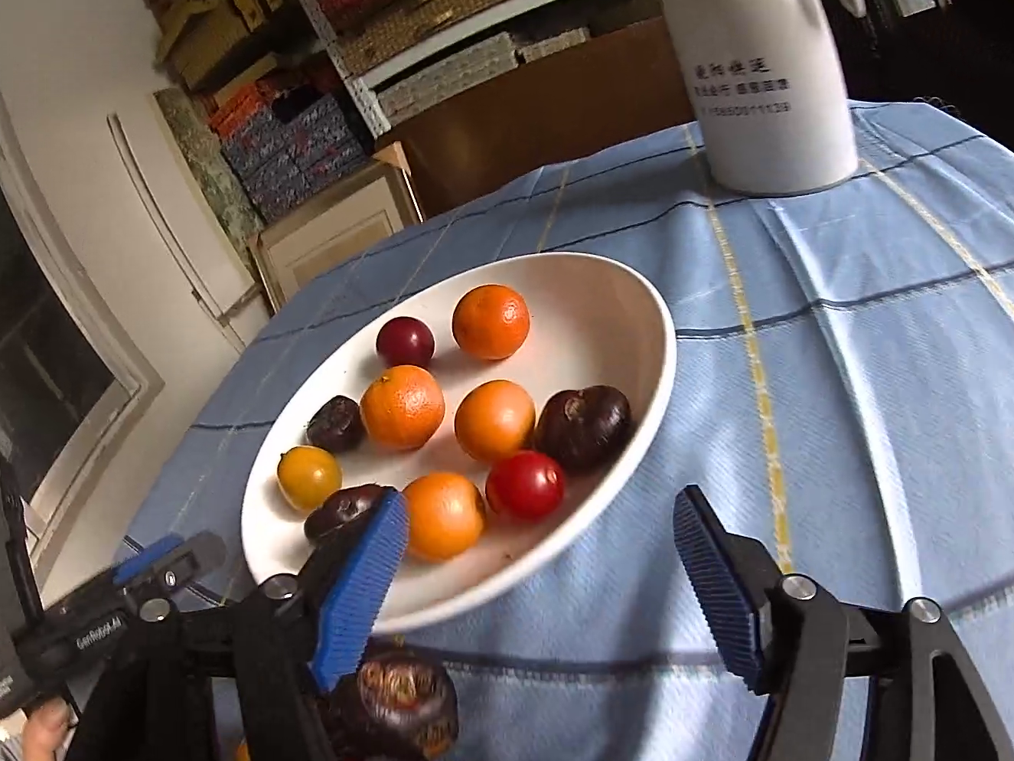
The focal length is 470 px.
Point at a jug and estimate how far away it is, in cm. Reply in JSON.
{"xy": [761, 50], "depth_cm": 25.4}
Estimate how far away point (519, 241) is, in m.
0.453
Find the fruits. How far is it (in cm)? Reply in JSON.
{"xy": [493, 422], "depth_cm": 20.2}
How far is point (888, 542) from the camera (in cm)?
12.2
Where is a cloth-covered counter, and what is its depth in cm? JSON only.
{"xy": [922, 387], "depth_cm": 15.6}
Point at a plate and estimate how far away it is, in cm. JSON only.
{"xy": [638, 303], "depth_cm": 23.4}
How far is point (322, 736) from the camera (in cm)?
4.4
